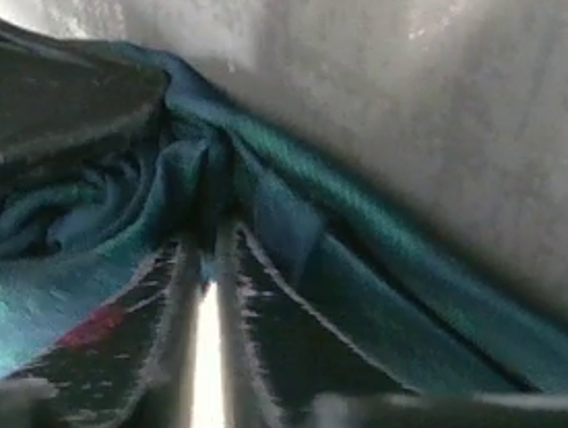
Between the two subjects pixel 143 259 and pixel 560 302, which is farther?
pixel 143 259

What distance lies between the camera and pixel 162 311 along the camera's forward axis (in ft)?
0.342

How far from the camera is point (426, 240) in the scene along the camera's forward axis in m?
0.109

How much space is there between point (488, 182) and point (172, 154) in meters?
0.050

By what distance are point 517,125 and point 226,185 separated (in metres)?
0.053

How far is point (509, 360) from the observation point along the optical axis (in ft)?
0.351

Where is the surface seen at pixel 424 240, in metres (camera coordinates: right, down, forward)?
(0.018, 0.003, 0.109)

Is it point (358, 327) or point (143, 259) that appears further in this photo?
point (143, 259)

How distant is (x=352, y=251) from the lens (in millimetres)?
117

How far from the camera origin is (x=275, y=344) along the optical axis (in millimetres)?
92

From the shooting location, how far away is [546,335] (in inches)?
4.00

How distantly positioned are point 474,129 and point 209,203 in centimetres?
5.0

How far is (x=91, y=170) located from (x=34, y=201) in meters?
0.011

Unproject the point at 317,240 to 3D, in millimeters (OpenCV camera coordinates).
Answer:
(5, 4, 118)

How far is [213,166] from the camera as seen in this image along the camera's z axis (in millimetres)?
127

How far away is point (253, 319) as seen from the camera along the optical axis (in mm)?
99

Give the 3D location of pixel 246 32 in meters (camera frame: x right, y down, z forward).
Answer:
(-0.005, -0.026, 0.114)

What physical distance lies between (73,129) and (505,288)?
0.065 metres

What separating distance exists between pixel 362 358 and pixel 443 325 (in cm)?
2.6

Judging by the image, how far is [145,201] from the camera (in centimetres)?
12.6
